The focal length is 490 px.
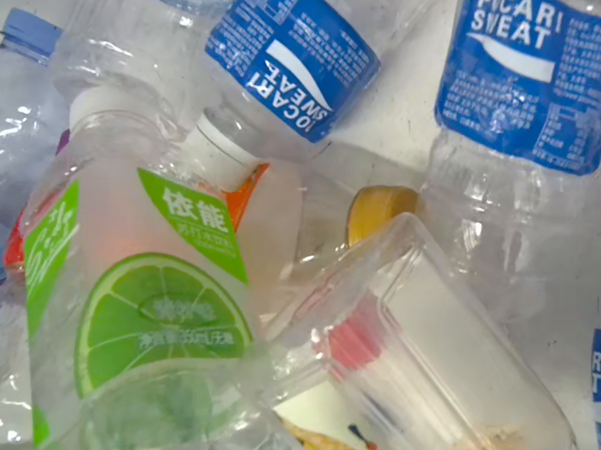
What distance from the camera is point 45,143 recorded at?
0.326m

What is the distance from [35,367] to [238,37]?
12.9 cm

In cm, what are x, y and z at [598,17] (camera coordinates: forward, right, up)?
(13.6, 9.3, 6.3)

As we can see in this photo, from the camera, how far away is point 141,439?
0.491 feet

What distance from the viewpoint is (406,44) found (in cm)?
24.6

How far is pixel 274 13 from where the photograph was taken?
210 mm

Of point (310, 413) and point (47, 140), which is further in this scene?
point (47, 140)

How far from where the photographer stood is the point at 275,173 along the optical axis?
0.818 ft

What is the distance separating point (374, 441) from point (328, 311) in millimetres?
33

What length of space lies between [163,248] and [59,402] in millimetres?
47

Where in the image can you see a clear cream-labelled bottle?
[424,402]

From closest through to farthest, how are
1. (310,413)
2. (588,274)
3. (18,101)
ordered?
(310,413), (588,274), (18,101)

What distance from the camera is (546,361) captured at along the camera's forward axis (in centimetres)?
19.1

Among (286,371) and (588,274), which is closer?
(286,371)

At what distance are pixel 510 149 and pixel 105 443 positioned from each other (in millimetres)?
139

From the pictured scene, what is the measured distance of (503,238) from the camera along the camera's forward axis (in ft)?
0.547

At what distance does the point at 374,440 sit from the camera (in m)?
0.126

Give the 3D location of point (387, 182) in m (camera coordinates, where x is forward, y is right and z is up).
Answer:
(0.244, 0.044, 0.020)
